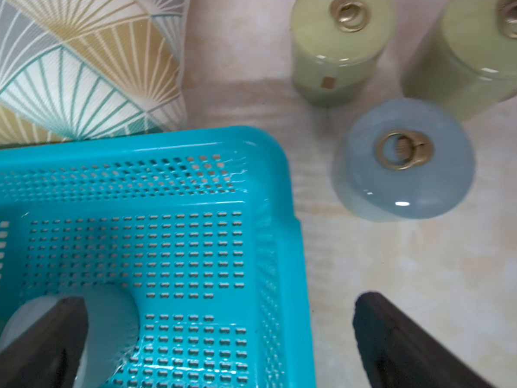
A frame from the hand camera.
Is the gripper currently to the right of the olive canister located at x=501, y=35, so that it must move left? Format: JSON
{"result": false}
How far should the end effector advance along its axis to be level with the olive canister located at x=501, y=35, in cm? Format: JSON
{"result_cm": 15.8}
